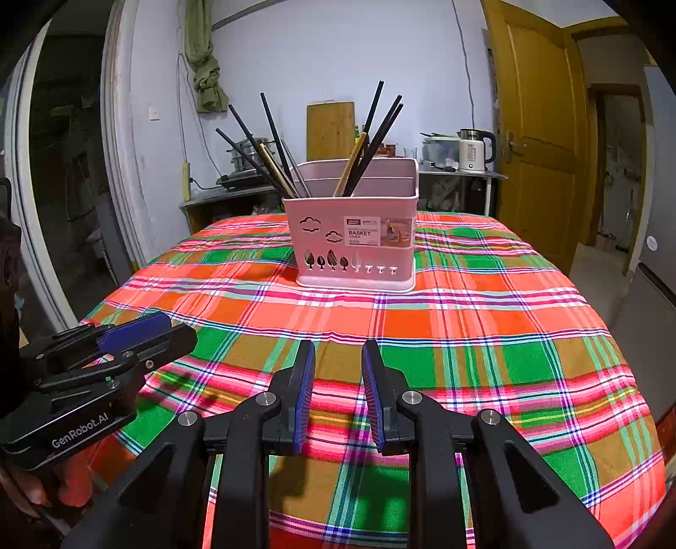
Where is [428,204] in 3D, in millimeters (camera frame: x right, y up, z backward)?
(581, 499, -1523)

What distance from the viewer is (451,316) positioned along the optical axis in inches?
9.33

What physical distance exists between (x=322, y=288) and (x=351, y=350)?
11.2 centimetres

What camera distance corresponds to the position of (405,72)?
1.219 m

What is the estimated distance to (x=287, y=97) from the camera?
1.378 metres

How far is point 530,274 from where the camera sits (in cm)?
28.0

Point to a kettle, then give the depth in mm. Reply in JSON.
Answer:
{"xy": [475, 152], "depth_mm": 1054}

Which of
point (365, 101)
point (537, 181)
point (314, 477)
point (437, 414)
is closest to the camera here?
point (437, 414)

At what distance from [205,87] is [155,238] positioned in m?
1.082

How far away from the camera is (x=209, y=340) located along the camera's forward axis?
0.241m

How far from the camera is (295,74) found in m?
1.288

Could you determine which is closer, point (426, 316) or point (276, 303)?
point (426, 316)

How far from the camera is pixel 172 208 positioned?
123.1 centimetres

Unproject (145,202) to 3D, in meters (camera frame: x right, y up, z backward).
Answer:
(-0.994, 0.419, -1.038)

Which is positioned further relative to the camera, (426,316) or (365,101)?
(365,101)

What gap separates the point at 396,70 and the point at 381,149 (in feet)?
1.926

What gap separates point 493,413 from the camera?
6.5 centimetres

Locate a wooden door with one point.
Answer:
[536, 127]

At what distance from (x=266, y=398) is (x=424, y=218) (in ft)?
1.792
